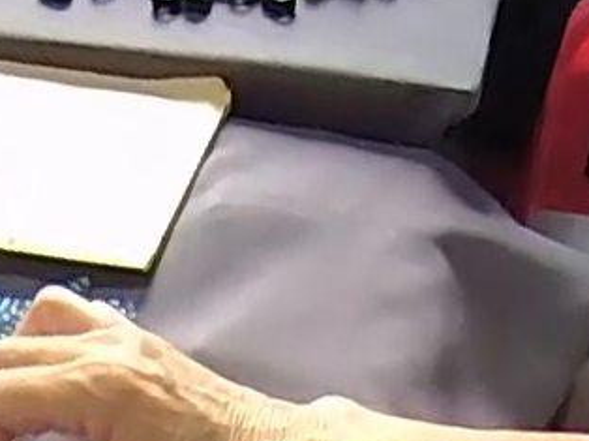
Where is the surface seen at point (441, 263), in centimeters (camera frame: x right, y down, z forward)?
(6.7, 2.0, 51.6)

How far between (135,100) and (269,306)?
0.16 metres

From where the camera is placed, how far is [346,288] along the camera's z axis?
49.2 cm

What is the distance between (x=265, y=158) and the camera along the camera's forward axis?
552 mm

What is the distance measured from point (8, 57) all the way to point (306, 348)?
0.27 m

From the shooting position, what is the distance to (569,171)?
0.86m

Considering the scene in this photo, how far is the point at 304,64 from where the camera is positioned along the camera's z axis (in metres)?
0.58

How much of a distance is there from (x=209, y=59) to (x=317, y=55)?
0.06 m

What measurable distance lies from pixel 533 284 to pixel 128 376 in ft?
0.79

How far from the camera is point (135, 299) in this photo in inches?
18.85

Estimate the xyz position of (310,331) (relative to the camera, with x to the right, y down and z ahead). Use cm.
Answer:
(0.7, 4.6, 46.8)

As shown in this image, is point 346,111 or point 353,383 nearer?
point 353,383

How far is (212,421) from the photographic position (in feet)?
1.21

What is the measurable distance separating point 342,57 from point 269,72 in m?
0.04

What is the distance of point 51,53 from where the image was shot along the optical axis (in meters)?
0.61

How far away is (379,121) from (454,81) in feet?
0.14

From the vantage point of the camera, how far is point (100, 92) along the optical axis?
58.4 centimetres

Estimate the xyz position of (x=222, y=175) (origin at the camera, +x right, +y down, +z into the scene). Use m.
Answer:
(-0.035, -0.022, 0.537)

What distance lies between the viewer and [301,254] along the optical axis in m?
0.50
